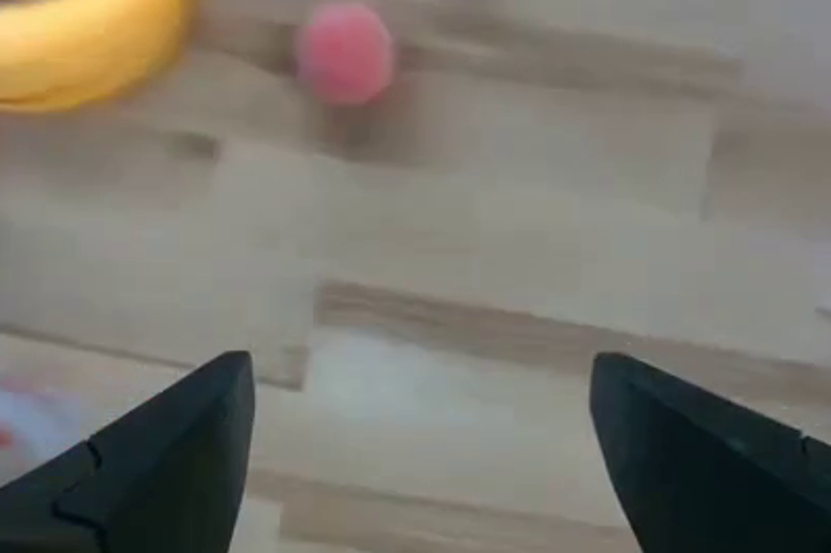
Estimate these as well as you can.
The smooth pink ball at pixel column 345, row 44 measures 0.032 m across.
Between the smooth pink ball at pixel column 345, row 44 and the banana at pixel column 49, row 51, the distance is 0.097 m.
